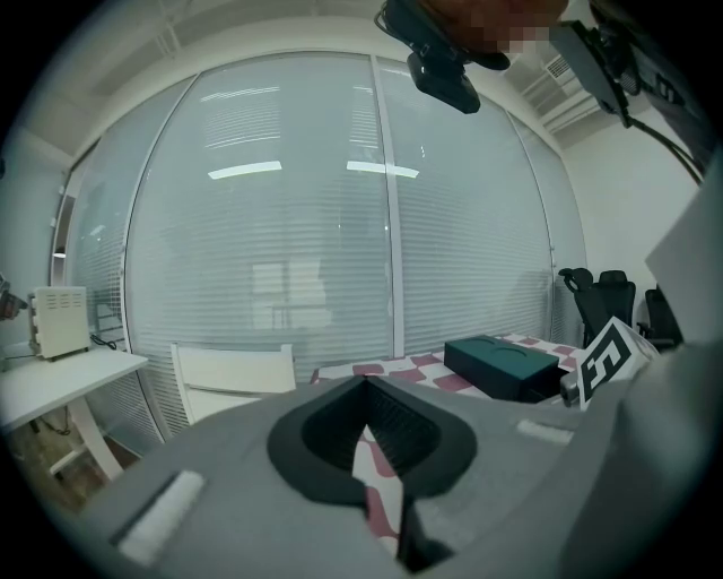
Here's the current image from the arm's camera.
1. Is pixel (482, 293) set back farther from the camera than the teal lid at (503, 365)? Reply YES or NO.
YES
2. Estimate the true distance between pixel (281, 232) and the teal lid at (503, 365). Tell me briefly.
Just about 61.1 cm.
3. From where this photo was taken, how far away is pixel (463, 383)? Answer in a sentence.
That's 32.1 cm.
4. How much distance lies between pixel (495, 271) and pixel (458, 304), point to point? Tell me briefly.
Around 24.3 cm, point to point.
